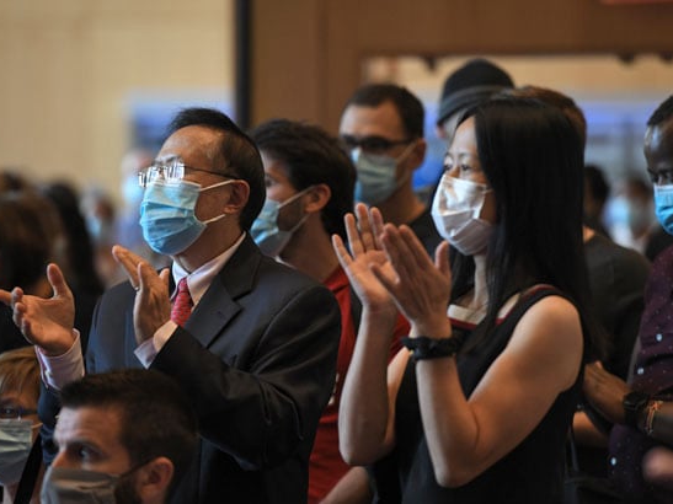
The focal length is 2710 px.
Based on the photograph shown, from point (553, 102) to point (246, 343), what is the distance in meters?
2.01

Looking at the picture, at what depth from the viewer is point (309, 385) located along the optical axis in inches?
231

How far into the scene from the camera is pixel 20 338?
840cm

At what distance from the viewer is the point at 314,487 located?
714 cm

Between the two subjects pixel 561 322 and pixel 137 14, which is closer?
pixel 561 322

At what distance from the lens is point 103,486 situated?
5.33 meters

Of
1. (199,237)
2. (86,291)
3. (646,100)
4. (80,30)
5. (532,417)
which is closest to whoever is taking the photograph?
(532,417)

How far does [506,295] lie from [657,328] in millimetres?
1068

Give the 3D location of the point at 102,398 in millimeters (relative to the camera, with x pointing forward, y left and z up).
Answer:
(5498, 474, -298)

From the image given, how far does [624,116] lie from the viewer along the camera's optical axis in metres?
23.8

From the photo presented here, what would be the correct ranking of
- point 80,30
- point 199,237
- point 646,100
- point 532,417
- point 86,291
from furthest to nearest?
point 80,30 > point 646,100 > point 86,291 > point 199,237 > point 532,417

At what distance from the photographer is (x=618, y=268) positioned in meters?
8.01

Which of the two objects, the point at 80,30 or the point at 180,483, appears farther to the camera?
the point at 80,30

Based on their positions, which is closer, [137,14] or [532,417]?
[532,417]

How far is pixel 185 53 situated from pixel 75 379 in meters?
23.7

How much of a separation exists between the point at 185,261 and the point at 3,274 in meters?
2.72

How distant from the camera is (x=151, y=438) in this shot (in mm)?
5428

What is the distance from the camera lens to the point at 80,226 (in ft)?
43.5

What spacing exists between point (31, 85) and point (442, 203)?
23.8 m

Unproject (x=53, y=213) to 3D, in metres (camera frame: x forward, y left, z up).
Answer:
(10.37, 1.08, 0.15)

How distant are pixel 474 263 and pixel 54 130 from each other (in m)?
23.7

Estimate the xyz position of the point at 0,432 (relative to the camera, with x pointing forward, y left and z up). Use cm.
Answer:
(687, 85, -46)

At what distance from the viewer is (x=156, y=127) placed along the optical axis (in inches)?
1176
